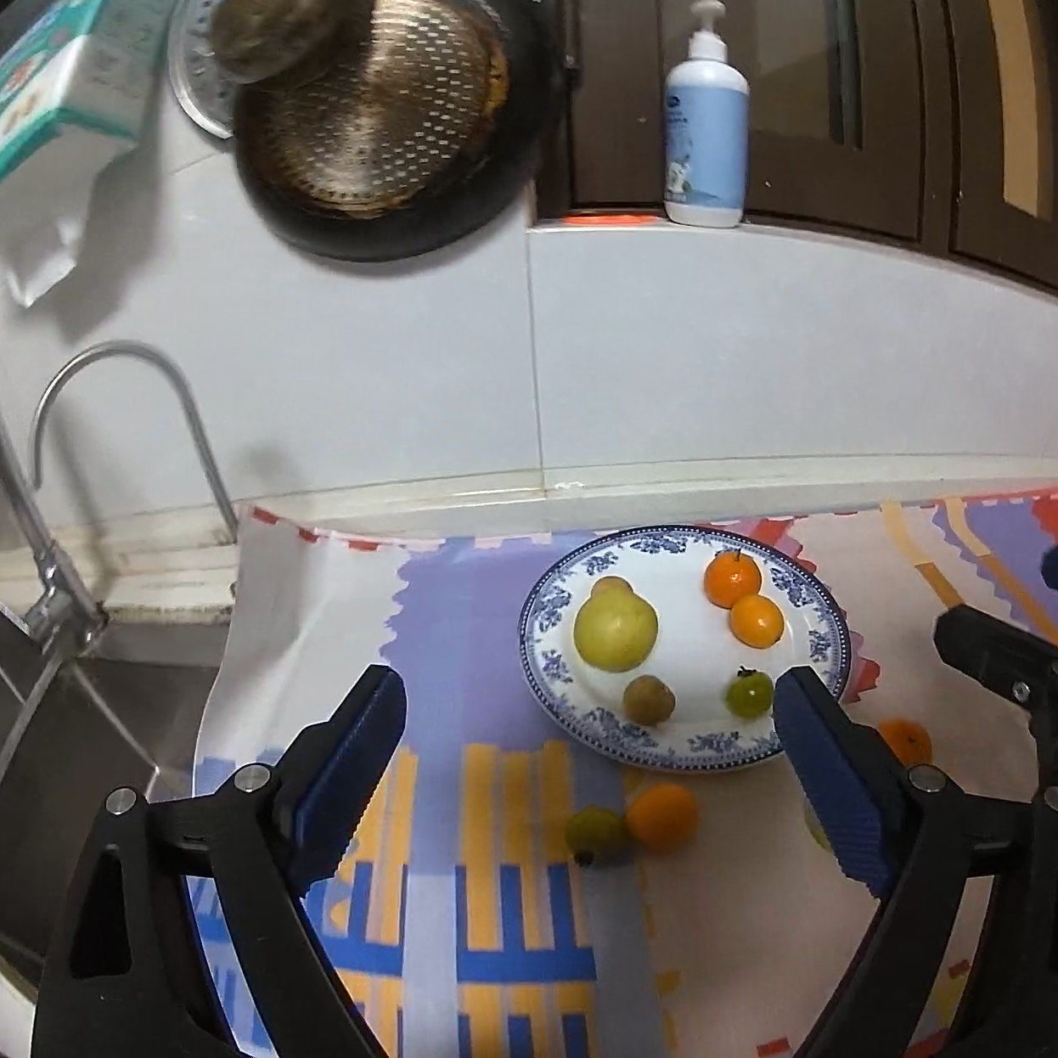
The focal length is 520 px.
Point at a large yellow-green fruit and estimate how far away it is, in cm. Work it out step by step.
Position in the image: (615, 632)
Edge pixels: (593, 666), (637, 594)
Size in pixels = sqrt((637 - 593)^2 + (666 - 594)^2) = 84 px
Physical size: about 5.0 cm
Depth = focal length * physical size / size in pixels = 520 * 5.0 / 84 = 31.0 cm
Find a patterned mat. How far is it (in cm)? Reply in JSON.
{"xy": [511, 931], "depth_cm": 18.4}
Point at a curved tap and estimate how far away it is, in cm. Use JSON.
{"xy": [183, 391], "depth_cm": 24.5}
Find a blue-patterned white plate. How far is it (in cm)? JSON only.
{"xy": [549, 685], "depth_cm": 29.6}
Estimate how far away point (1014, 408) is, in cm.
41.1
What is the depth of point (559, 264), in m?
0.32
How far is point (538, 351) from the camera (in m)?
0.35
